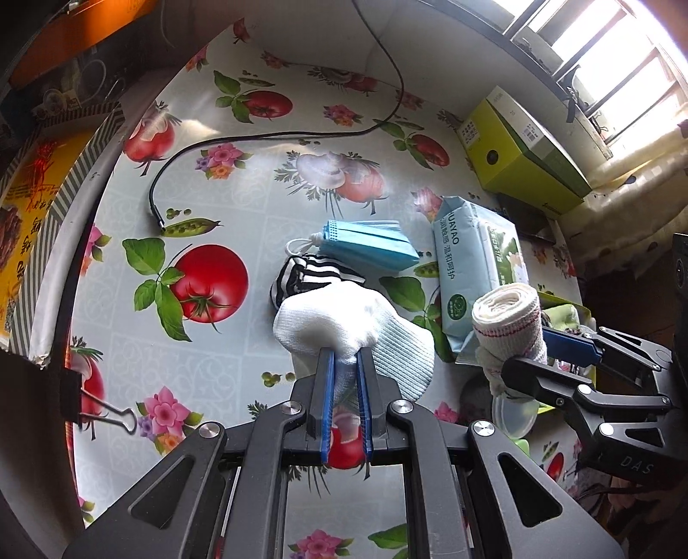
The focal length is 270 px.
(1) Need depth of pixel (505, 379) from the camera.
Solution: Around 4.6 inches.
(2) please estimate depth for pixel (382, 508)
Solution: Pixel (382, 508) sits about 7.0 inches away.
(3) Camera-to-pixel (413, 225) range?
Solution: It's roughly 11.0 inches from the lens.
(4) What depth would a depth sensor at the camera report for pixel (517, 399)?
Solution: Roughly 5.1 inches from the viewpoint.
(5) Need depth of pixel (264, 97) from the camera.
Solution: Roughly 11.0 inches.
